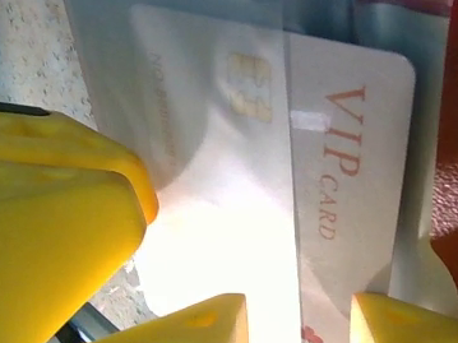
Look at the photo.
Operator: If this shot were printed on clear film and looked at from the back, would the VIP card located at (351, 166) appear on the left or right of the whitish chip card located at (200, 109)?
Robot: Left
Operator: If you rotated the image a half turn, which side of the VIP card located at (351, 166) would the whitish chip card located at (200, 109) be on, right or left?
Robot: Right
